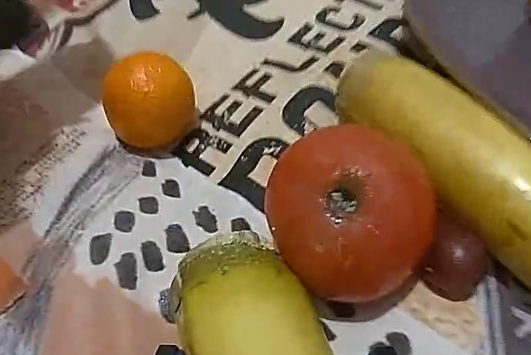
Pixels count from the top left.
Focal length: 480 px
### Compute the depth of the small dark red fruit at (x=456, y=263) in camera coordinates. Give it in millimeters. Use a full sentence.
Measured from the camera, the small dark red fruit at (x=456, y=263) is 135 millimetres away.

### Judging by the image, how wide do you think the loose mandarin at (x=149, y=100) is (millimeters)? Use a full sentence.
To fit around the loose mandarin at (x=149, y=100), the fingers should spread 35 millimetres.

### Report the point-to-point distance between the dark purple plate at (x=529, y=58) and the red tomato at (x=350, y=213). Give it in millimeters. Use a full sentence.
In the real scene, the dark purple plate at (x=529, y=58) and the red tomato at (x=350, y=213) are separated by 156 millimetres, point to point.

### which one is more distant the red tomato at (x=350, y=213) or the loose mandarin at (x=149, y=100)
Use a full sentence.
Depth comparison of the red tomato at (x=350, y=213) and the loose mandarin at (x=149, y=100): the farther is the loose mandarin.

